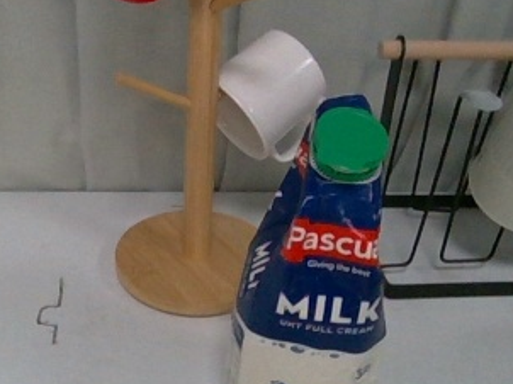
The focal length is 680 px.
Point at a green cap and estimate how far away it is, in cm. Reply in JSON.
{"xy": [350, 141], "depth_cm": 27.5}
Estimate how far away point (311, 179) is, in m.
0.283
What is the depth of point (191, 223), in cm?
50.6
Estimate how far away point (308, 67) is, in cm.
46.8
